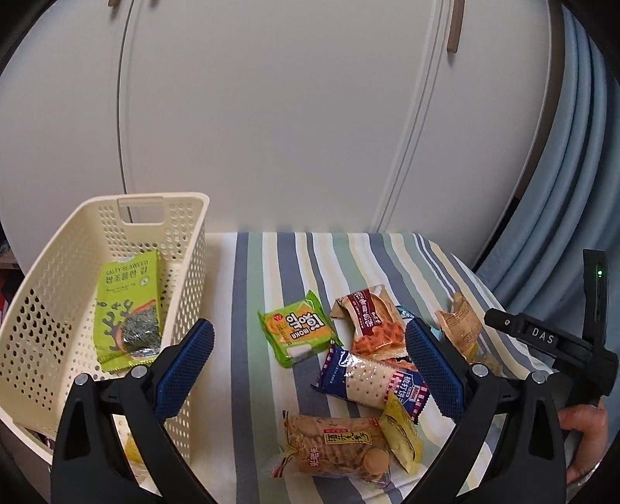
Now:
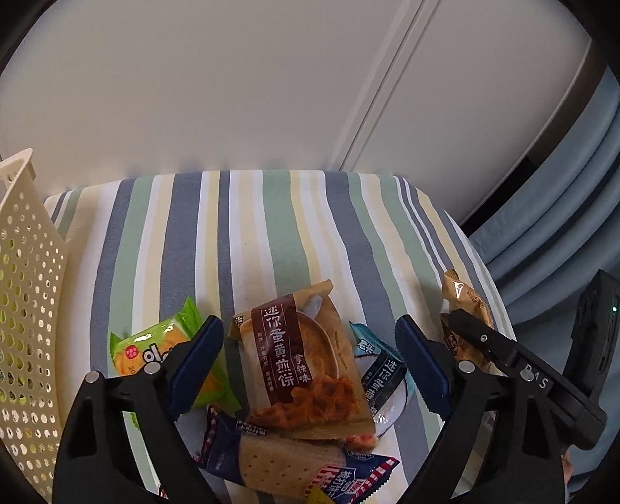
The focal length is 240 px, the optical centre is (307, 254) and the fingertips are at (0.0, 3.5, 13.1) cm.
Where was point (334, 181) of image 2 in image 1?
[374, 239]
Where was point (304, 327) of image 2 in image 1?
[374, 300]
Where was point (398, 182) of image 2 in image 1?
[415, 237]
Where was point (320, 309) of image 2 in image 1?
[380, 292]
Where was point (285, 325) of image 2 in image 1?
[366, 298]
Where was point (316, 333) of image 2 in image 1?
[380, 303]
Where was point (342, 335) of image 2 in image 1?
[393, 307]
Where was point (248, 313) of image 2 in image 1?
[344, 296]
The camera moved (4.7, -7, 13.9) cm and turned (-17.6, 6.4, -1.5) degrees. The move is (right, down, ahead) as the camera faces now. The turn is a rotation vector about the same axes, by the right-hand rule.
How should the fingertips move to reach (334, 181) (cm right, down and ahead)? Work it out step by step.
Same point in image 1: (374, 239)
Lens distortion: too large to triangulate
Estimated depth ≈ 27.2 cm
Right of the camera ≈ 3.2 cm
Down from the camera ≈ -8.6 cm
Offset = (right, down, depth) − fingertips = (3.2, -8.6, 27.2) − (0.0, 3.5, 13.1) = (3.2, -12.1, 14.1) cm
Between the fingers? no
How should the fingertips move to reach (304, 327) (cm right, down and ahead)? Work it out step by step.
Same point in image 1: (374, 300)
Lens distortion: small
With the camera's turn undone = (374, 300) rotated by (17.6, -6.4, 1.5) degrees = (345, 227)
Parallax in y = 227 − 327 = -100 px
Pixels from centre = 227 − 254 = -27 px
Depth = (focal length × move down − pixels from centre × move ahead) ÷ parallax = (240 × (-7) − (-27) × 13.9) ÷ (-100) = (-1680 − (-375.3)) ÷ (-100) = -1304.7 ÷ (-100) = 13.0 cm
Right of the camera ≈ -0.1 cm
Down from the camera ≈ 4.1 cm
Offset = (right, down, depth) − fingertips = (-0.1, 4.1, 13.0) − (0.0, 3.5, 13.1) = (-0.1, 0.6, -0.1) cm
Between the fingers? yes
